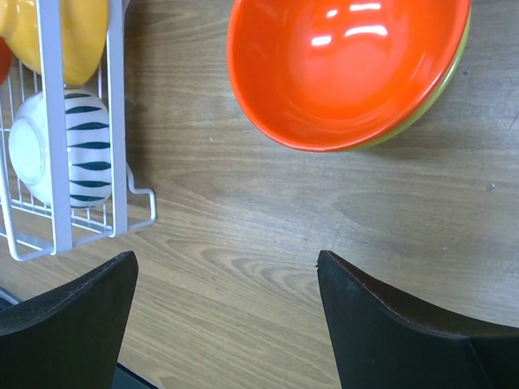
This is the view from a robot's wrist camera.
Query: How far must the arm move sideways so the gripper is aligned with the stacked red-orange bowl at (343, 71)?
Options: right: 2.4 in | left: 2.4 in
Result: right: 2.4 in
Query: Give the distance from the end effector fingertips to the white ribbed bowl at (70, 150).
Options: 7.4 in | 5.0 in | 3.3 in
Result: 7.4 in
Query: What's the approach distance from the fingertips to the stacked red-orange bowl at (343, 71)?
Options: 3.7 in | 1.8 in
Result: 3.7 in
